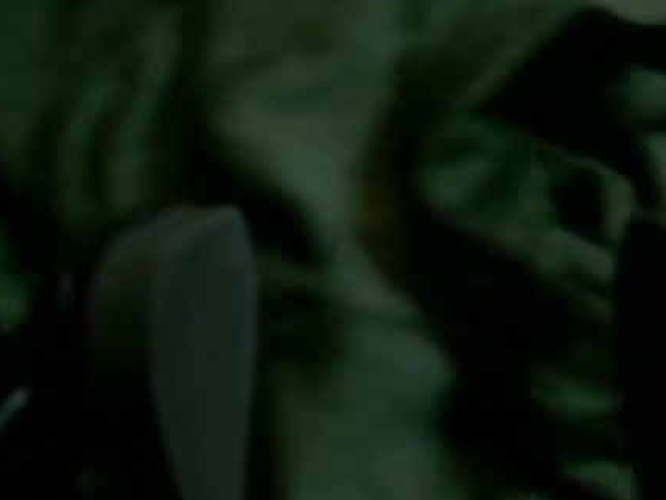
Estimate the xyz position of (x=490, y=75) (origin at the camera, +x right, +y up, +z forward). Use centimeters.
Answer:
(3.7, 3.9, 19.7)

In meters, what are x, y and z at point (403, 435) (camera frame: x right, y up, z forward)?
(0.014, -0.037, 0.168)

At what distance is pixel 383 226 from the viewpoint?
18.9 centimetres

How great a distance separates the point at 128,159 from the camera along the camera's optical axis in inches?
8.07

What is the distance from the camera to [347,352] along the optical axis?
170 millimetres

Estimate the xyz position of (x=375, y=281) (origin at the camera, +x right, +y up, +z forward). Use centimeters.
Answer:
(1.0, -0.7, 17.9)

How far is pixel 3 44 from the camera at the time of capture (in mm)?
237

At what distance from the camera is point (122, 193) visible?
20.1 centimetres

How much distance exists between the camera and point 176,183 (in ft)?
0.660

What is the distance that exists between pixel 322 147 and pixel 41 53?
86mm

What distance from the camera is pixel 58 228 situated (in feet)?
0.664

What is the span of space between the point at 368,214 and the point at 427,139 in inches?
0.84

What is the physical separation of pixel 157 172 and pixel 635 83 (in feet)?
0.371

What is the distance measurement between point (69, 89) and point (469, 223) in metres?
0.109

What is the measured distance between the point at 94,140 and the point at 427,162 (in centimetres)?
8.0

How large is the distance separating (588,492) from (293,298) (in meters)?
0.071

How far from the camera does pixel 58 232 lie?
0.664ft

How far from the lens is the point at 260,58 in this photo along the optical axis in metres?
0.205
